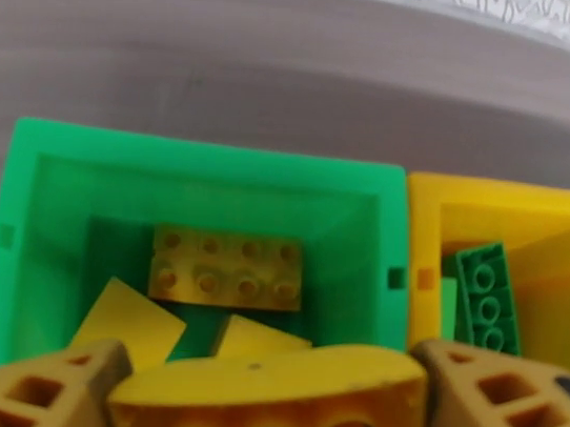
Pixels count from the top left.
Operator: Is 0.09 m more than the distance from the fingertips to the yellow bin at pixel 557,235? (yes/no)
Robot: no
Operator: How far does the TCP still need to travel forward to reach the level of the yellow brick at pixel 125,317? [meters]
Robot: about 0.040 m
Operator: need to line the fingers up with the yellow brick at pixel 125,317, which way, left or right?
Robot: left
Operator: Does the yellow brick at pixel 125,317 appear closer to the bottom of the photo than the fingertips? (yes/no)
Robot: no
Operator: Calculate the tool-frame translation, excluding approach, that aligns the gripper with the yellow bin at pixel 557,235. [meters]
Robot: right by 0.143 m; down by 0.032 m
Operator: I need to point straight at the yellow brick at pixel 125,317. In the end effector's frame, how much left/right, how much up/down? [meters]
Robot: left by 0.049 m; down by 0.031 m
